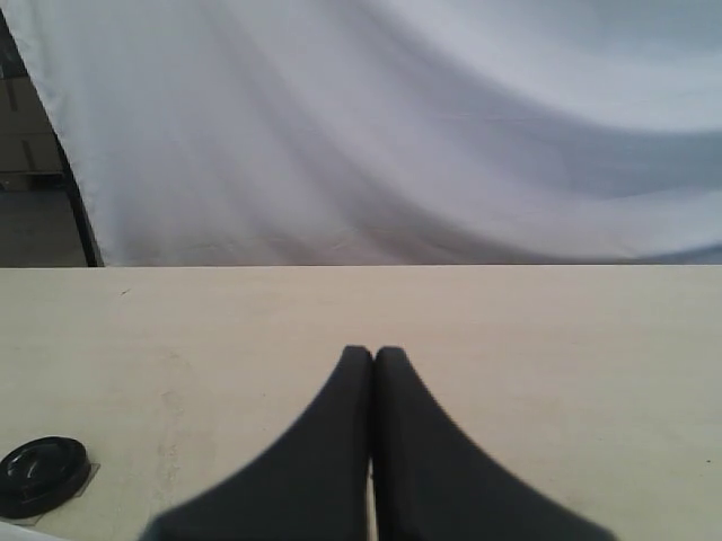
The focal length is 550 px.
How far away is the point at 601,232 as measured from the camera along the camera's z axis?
111.0 cm

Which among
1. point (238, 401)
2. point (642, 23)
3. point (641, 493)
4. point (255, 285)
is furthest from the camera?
point (642, 23)

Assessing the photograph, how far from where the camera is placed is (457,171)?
1037 mm

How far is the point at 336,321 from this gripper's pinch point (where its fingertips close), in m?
0.452

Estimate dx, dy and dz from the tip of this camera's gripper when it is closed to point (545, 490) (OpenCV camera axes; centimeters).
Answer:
(12.0, 12.5, 24.6)

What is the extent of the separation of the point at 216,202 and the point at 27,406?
650 mm

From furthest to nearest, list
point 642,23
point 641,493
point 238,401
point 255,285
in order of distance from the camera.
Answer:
point 642,23 → point 255,285 → point 238,401 → point 641,493

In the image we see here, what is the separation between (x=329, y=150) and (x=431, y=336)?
562 mm

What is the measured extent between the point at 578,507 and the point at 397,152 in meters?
0.748

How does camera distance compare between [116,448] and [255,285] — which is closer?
[116,448]

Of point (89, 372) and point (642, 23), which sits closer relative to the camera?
point (89, 372)

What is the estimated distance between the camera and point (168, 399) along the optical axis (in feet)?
1.542

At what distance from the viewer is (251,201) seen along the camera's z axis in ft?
3.540

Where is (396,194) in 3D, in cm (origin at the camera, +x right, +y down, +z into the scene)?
(7.0, -10.1, 105.4)

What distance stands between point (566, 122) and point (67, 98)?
0.887 m

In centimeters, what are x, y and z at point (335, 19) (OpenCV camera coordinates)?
(-3.9, -37.0, 90.6)

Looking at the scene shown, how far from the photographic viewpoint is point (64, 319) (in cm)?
60.5

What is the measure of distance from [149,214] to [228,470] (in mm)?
813

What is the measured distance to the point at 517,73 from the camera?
3.128 feet

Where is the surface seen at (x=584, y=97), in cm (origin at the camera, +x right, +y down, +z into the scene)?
(39.1, -26.1, 97.3)

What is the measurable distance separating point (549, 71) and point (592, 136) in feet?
0.495

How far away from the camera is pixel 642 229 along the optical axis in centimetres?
110.9

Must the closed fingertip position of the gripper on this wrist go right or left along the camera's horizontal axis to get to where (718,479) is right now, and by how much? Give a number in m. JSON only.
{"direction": "right", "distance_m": 0.233}

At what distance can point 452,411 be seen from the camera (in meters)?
0.438

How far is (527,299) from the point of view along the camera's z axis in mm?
593

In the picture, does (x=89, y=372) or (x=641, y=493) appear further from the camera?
(x=89, y=372)

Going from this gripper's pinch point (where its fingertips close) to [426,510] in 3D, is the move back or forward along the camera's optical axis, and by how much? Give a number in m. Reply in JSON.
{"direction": "back", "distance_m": 0.060}
